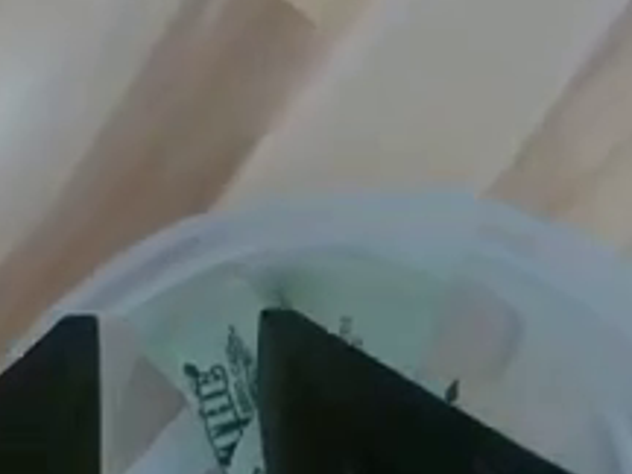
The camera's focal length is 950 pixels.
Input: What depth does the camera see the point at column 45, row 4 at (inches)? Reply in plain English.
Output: Judging by eye, the point at column 45, row 4 is 7.4 inches from the camera.
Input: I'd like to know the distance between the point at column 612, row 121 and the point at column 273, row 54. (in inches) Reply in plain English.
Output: In the real scene, the point at column 612, row 121 and the point at column 273, row 54 are separated by 2.8 inches, point to point.
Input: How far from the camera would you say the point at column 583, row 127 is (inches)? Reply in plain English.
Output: The image puts the point at column 583, row 127 at a depth of 8.2 inches.
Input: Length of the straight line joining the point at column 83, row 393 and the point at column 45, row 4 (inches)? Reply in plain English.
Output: The point at column 83, row 393 and the point at column 45, row 4 sit about 5.0 inches from each other.
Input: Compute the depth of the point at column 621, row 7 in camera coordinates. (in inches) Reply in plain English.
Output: The range from the camera to the point at column 621, row 7 is 8.2 inches.
